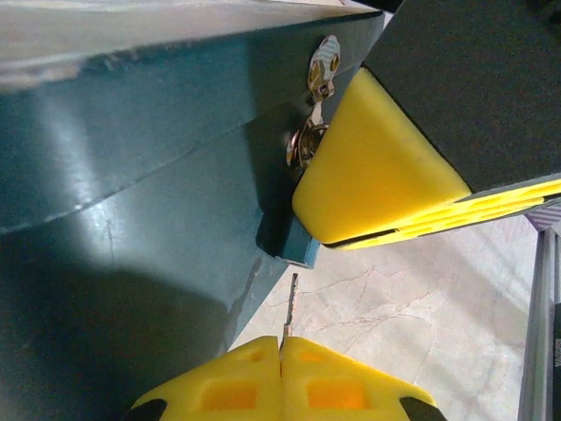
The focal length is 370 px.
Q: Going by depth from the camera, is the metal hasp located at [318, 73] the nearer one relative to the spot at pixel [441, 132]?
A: no
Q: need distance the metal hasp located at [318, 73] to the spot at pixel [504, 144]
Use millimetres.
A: about 45 mm
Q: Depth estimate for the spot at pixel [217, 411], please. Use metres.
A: about 0.060 m
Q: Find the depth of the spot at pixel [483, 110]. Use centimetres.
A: about 6.7 cm
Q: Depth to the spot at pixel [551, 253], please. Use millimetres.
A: about 544 mm
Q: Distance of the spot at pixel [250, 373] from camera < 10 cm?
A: yes
